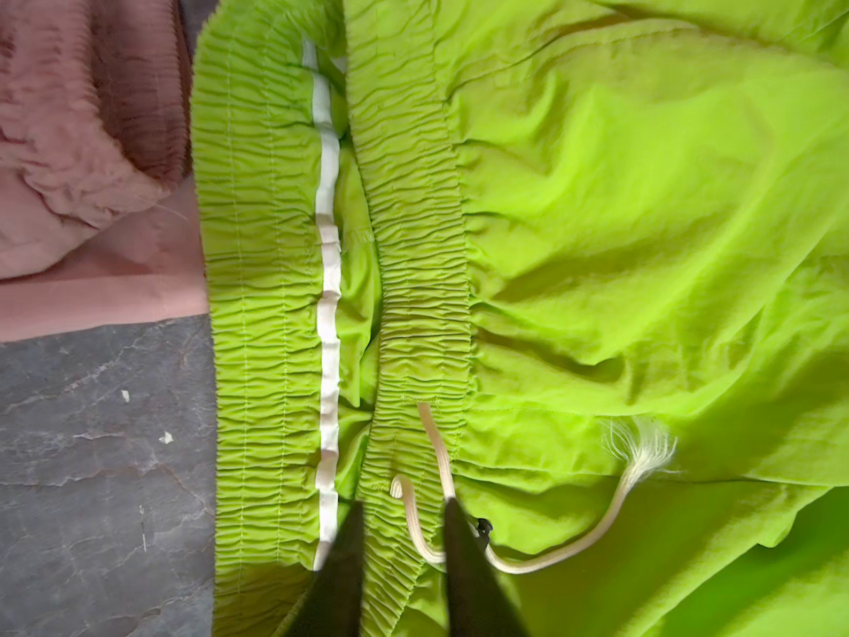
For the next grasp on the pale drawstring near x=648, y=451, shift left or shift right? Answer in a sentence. The lateral correction needed for the pale drawstring near x=648, y=451 is to the right.
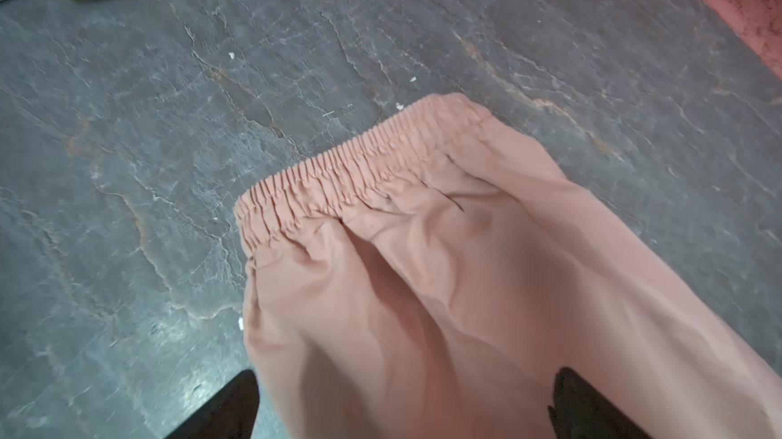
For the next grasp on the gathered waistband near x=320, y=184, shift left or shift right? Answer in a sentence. The lateral correction needed for the gathered waistband near x=320, y=184 is to the left.
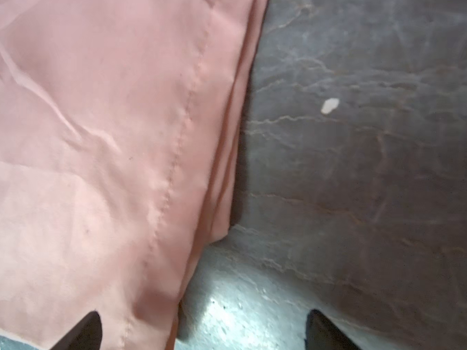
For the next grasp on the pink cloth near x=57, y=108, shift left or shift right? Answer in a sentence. The lateral correction needed for the pink cloth near x=57, y=108 is to the left.
